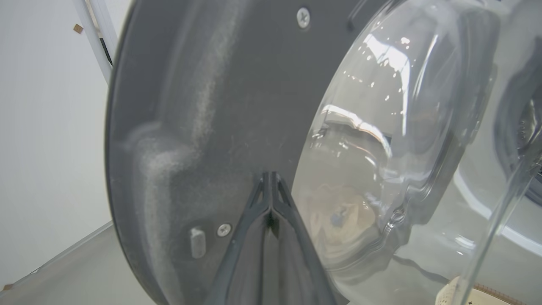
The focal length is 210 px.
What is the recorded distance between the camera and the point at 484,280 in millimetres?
392
